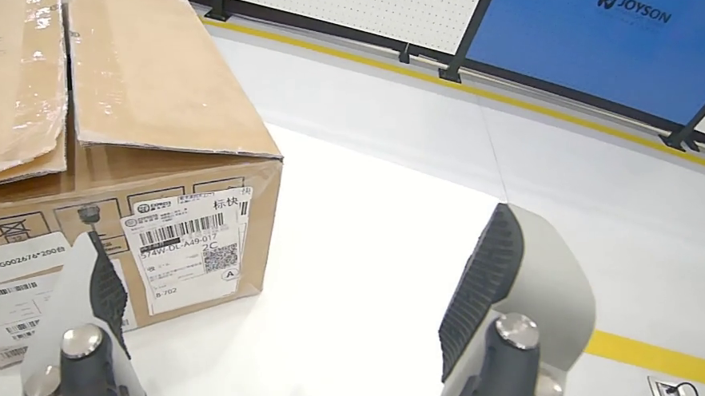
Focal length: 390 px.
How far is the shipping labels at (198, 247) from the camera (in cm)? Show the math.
Real span ≈ 7.7 cm
Edge pixels: (134, 260), (245, 239)
Span in the image = √((245 - 134)² + (260 - 239)²) = 113 px
Depth = focal length · real span / span in the image = 390 · 7.7 / 113 = 26.6 cm
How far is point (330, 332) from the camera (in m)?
0.353
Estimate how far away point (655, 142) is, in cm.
213.2
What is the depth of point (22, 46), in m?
0.275
